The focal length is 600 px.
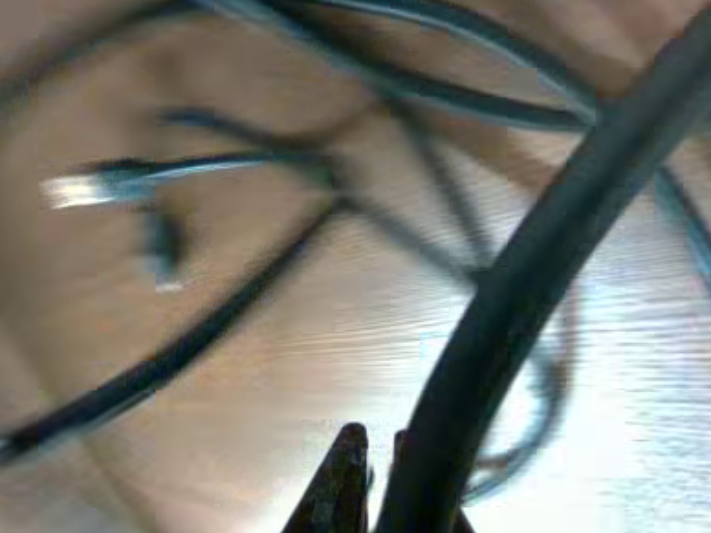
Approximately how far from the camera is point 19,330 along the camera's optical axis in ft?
2.386

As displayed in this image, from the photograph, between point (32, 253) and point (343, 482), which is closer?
point (343, 482)

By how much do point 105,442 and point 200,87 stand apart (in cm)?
59.6

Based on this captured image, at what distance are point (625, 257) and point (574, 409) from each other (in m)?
0.062

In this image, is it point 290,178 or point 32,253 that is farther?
point 32,253

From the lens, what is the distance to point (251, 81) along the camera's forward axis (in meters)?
0.228

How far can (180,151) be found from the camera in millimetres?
290

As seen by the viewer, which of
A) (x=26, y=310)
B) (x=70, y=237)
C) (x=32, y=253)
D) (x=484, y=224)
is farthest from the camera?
(x=26, y=310)

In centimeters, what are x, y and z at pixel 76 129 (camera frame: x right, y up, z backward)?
(-16.8, 8.3, -36.3)

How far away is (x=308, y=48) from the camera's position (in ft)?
0.653

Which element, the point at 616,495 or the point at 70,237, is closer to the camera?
the point at 616,495

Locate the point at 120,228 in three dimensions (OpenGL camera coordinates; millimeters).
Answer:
(-150, 25, -388)

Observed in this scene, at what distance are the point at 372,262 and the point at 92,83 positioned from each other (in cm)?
19.8

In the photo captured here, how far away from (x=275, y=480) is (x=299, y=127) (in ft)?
0.886

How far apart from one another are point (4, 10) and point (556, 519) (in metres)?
0.397

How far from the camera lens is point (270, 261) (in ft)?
0.914

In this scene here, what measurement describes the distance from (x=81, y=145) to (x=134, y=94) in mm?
95

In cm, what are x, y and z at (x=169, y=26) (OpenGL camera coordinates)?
(-7.7, 10.0, -24.8)

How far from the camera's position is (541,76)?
0.147 metres

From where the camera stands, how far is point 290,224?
0.254m

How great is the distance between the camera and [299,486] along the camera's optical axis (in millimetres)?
383

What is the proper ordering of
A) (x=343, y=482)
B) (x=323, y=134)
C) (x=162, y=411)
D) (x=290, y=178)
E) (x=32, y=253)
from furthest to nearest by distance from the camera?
1. (x=32, y=253)
2. (x=162, y=411)
3. (x=290, y=178)
4. (x=323, y=134)
5. (x=343, y=482)

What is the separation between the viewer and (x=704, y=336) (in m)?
0.150
